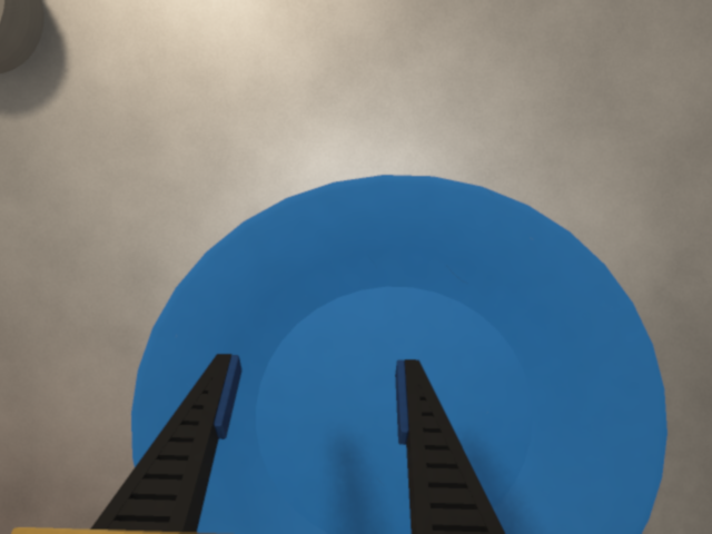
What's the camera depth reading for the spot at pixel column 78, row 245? Approximately 20.8 cm.
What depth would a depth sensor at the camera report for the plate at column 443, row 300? I'd estimate 20.5 cm.
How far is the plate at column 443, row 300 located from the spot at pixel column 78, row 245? The distance is about 15.5 cm.
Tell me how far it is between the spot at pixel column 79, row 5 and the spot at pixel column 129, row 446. Around 18.5 cm, point to point.
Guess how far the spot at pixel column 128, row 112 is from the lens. Close to 20.1 cm.
